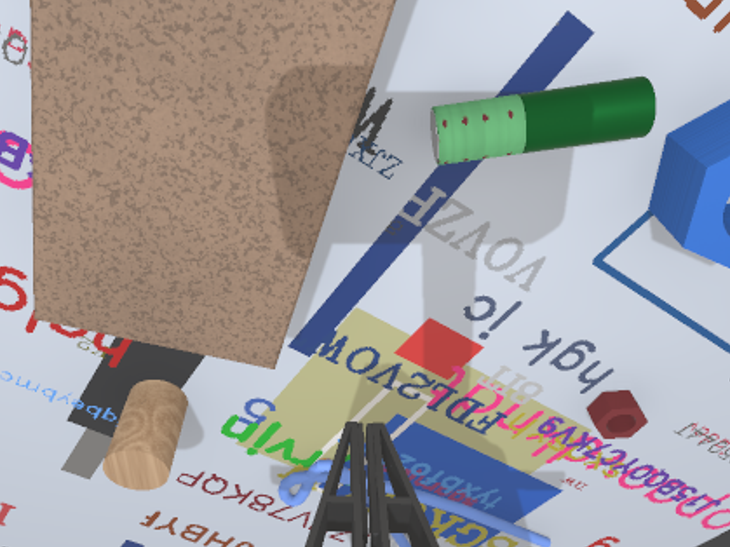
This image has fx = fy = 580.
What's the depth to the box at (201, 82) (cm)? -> 11.1 cm
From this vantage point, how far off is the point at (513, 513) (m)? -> 0.257 m
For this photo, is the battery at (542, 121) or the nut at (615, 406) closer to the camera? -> the battery
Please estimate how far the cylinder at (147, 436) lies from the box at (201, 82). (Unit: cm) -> 12.1 cm
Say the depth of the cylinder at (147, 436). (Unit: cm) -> 18.2 cm
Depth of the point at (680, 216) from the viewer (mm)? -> 153 mm
